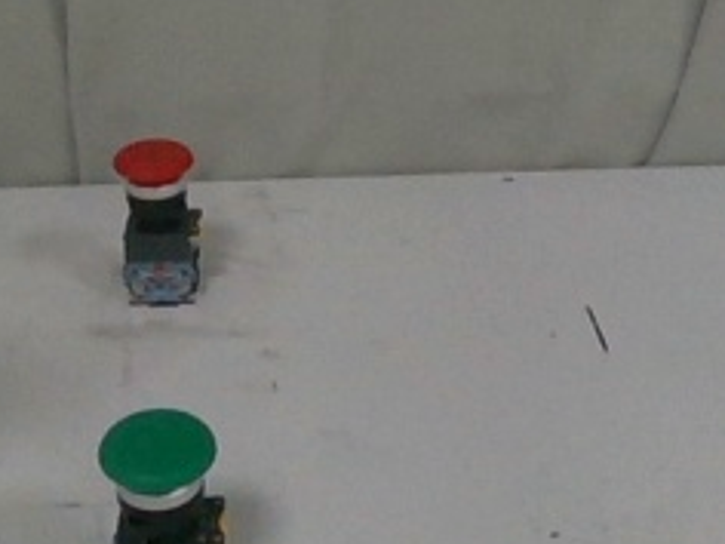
the depth move for the green button near (158, 453) to reach the red-capped button near (158, 161), relative to the camera, is farther
To sit at the horizontal centre of the frame, the red-capped button near (158, 161) should move right.
The green button near (158, 453) is the target; the vertical direction the red-capped button near (158, 161) needs to travel in the image is down.
In order to be centred horizontally, the green button near (158, 453) would have to be shifted to the right.
